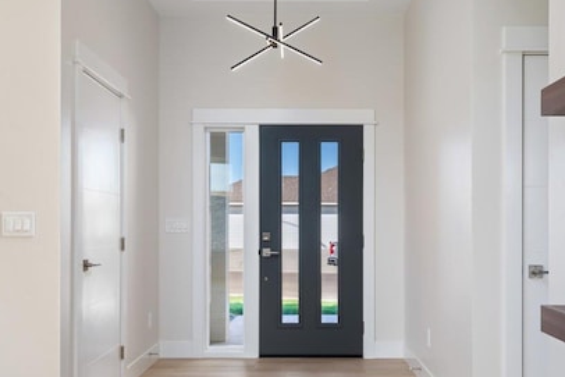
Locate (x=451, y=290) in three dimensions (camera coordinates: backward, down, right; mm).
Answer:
(-3296, 602, 1002)

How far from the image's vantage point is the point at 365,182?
5.01 metres

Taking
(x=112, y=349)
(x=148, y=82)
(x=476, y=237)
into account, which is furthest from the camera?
(x=148, y=82)

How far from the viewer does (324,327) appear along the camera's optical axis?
4957 mm

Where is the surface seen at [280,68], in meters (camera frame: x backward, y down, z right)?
(-5.05, -1.05, -0.02)

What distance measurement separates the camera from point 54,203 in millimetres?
2932

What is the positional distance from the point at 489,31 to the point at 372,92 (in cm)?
211

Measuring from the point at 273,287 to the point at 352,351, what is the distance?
0.90 metres

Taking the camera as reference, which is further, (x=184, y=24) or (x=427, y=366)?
(x=184, y=24)

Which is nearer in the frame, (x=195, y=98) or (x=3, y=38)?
(x=3, y=38)

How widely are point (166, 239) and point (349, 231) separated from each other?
1.62 metres

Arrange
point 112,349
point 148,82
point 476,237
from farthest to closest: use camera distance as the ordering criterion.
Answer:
point 148,82
point 112,349
point 476,237

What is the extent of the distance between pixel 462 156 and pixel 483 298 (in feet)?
2.54

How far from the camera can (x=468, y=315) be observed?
2947mm

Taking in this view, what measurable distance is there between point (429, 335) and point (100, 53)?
2.87m

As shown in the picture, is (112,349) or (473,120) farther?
(112,349)

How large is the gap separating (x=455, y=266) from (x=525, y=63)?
3.80 ft

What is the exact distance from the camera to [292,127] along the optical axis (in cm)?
506

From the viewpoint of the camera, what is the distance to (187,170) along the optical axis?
5.03 meters

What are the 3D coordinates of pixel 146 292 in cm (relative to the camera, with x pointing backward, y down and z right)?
(-456, 84, -109)

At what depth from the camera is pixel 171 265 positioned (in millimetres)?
4972

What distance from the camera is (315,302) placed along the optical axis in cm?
497

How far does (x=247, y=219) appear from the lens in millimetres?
5043
